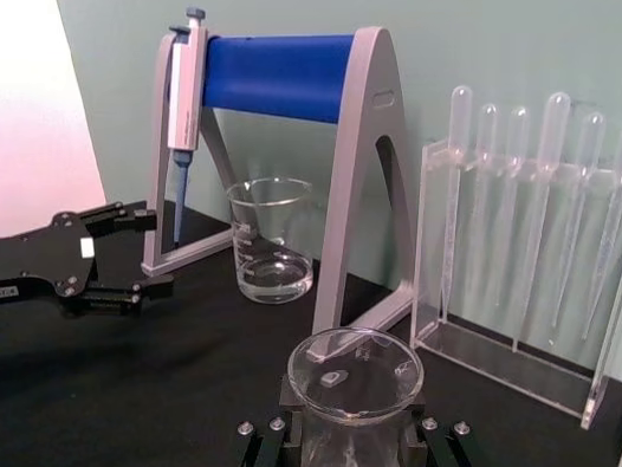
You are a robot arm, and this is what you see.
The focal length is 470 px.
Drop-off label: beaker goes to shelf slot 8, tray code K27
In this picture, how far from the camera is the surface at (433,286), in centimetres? It's about 42.7cm away.
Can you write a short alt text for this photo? A gripper holds a glass beaker on a black surface, with a pipette stand, a second beaker and a clear rack of plastic droppers behind it.
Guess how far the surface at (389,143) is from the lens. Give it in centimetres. About 38.5cm.
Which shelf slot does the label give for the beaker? The label gives shelf slot 8 for the beaker.
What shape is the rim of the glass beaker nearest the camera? Round
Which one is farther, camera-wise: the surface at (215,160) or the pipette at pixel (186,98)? The surface at (215,160) is deeper.
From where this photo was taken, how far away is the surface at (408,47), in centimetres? The depth is 41.9cm.
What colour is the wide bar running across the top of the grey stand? The bar is blue.
